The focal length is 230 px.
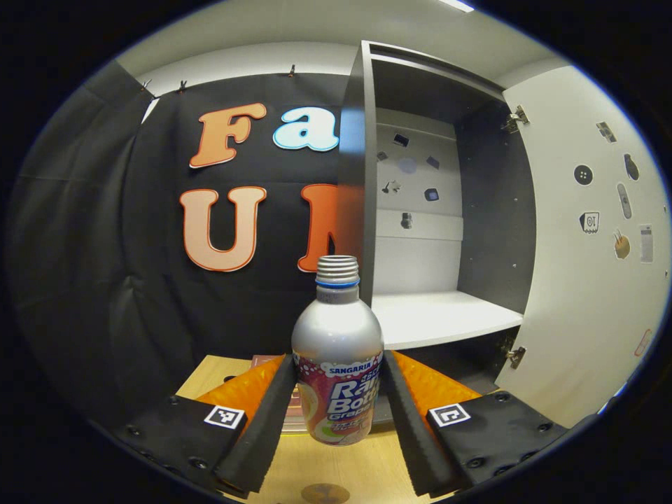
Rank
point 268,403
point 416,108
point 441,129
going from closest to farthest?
point 268,403 → point 416,108 → point 441,129

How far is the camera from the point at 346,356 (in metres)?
0.105

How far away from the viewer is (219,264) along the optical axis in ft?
2.229

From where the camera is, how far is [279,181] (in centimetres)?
68.1

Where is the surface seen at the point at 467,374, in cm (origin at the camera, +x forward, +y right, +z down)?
(38.0, 30.6, 32.4)

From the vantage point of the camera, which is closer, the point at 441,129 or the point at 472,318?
the point at 472,318

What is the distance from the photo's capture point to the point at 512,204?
376 millimetres

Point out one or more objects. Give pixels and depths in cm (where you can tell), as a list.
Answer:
- brown round disc (324, 493)
- open cabinet (436, 210): 56.3 cm
- open door (590, 266)
- wooden table (373, 469)
- silver bottle (338, 350): 10.6 cm
- white shelf (443, 318): 34.9 cm

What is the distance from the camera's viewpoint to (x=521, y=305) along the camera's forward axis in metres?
0.330

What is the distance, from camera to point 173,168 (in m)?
0.630

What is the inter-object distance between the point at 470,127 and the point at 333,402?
0.763 m

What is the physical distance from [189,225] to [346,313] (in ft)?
2.499

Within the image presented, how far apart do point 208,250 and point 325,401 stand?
715 millimetres

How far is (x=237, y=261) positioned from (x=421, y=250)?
0.560 m

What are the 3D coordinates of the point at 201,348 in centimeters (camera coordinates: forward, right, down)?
(70.9, -54.4, 43.9)

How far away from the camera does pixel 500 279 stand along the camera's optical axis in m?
0.409

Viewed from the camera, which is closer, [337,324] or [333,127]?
[337,324]

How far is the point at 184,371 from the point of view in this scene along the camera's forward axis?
0.684 metres
